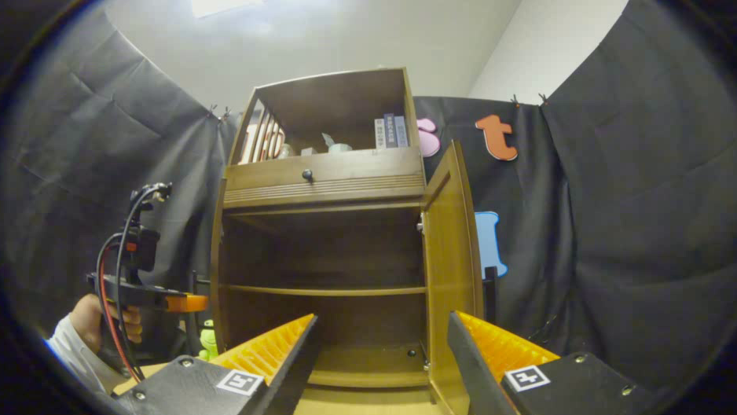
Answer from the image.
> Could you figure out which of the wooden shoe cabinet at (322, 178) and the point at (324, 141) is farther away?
the point at (324, 141)
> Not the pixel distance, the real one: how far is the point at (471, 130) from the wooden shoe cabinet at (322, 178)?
826 mm
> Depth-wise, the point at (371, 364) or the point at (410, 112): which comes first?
the point at (371, 364)
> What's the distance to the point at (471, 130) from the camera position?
1056 mm
